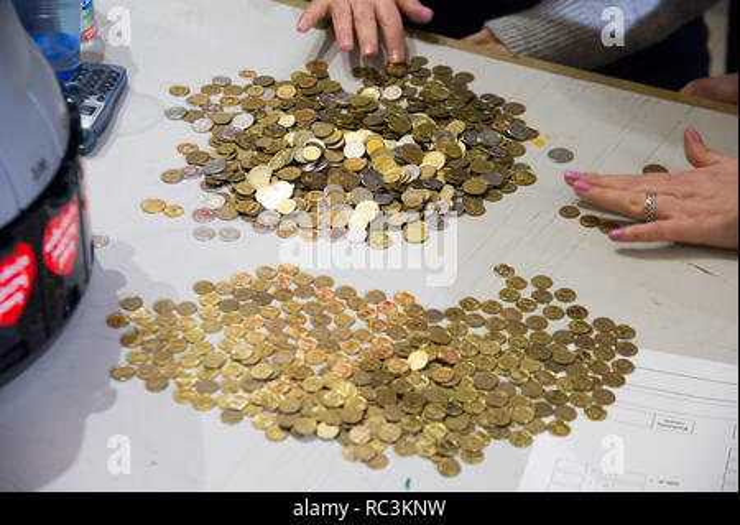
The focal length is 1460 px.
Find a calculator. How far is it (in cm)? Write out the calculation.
Pixel: (96, 97)
Opposite edges: (86, 153), (102, 65)
Apparent span = √((102 − 86)² + (153 − 65)²) = 89 px
Real span ≈ 8.8 cm
Depth = focal length × real span / apparent span = 1460 × 8.8 / 89 = 144.4 cm
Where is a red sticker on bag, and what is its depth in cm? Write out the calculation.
Pixel: (63, 241)
Opposite edges: (56, 274), (73, 199)
Apparent span = √((73 − 56)² + (274 − 199)²) = 77 px
Real span ≈ 5.8 cm
Depth = focal length × real span / apparent span = 1460 × 5.8 / 77 = 110.0 cm
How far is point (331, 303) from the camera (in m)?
1.232
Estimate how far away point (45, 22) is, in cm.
141.9
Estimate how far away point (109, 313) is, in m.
1.218
